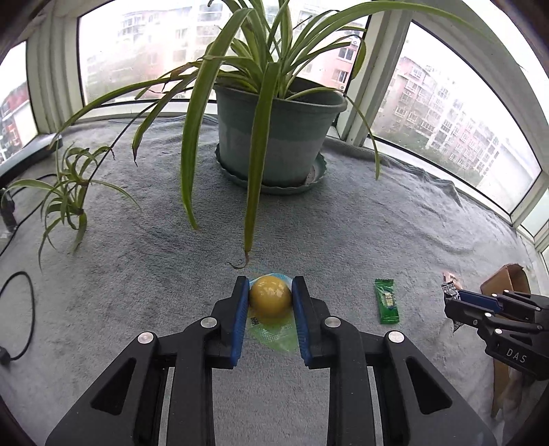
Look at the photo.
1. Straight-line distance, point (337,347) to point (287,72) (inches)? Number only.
8.3
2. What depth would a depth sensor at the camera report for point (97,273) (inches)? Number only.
5.8
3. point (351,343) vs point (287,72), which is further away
point (287,72)
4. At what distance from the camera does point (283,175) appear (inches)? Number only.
9.0
